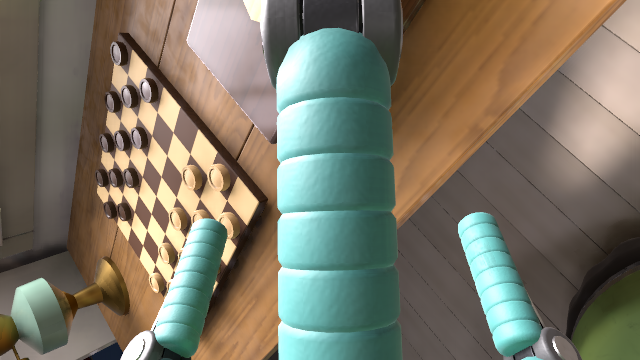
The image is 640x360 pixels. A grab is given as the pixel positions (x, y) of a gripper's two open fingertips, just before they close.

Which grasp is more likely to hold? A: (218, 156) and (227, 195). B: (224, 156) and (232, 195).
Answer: A

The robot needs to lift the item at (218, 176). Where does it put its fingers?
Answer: [[214, 153], [228, 199]]

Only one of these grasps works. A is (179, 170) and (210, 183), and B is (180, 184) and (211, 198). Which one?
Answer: A

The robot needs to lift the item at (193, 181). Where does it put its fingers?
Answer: [[188, 156], [200, 198]]

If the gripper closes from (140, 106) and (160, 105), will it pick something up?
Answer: No

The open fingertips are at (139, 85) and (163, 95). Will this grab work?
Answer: Yes

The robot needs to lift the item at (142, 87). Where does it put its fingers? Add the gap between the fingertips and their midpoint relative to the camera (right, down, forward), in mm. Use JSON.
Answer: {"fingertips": [[147, 68], [155, 111]], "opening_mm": 50, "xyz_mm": [-200, -106, 473]}

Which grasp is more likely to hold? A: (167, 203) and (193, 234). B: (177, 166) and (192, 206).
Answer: A

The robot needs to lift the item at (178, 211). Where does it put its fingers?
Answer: [[173, 199], [187, 237]]

